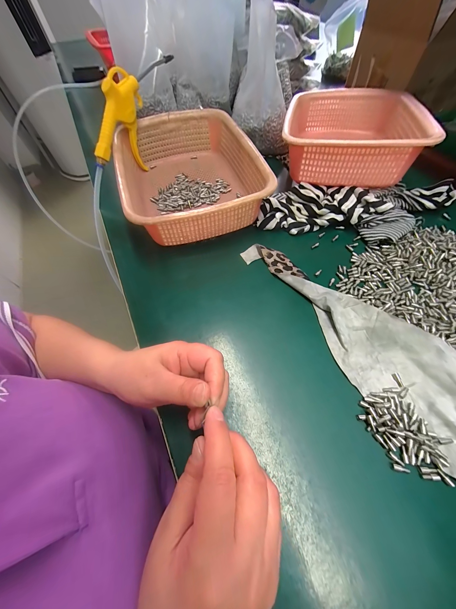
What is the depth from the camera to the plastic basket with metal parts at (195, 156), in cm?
37.8
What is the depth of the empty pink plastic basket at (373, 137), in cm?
39.7
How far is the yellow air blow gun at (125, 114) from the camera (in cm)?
39.5
